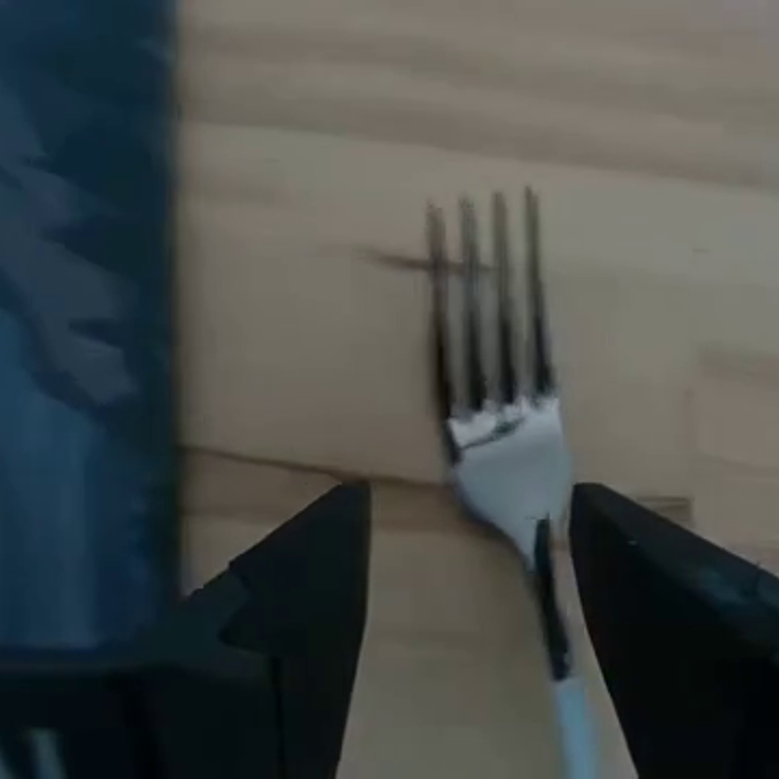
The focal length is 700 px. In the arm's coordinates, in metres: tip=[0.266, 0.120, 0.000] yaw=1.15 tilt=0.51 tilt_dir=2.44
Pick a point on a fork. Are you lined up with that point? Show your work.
Fork: pixel (503, 412)
Going straight down, the gripper lands at: (472, 517)
Offset right in the picture ≈ 0.005 m
Offset up in the picture ≈ 0.018 m
Picture right, in the arm's axes = (cos(yaw), sin(yaw)) = (cos(1.15), sin(1.15)) = (0.408, 0.913)
Picture up, in the arm's axes = (-sin(yaw), cos(yaw)) = (-0.913, 0.408)
Move = offset right × picture right + offset up × picture up = 0.005 × (0.408, 0.913) + 0.018 × (-0.913, 0.408) = (-0.014, 0.012) m
New position = tip + move = (0.266, 0.120) + (-0.014, 0.012) = (0.252, 0.132) m
Length of the move = √((-0.014)² + 0.012²) = 0.018 m
Lined up (within 0.02 m)? 0.018 < 0.02, so yes
